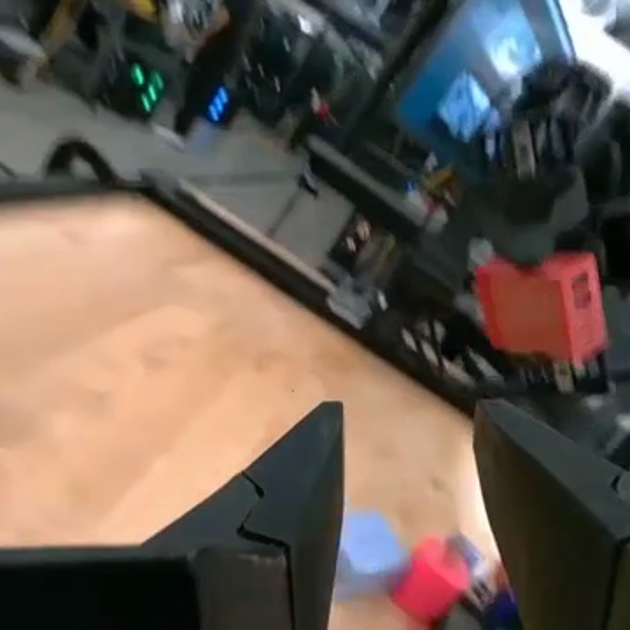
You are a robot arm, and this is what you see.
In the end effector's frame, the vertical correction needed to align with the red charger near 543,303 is 3.4 cm down.
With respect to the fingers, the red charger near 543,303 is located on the right.
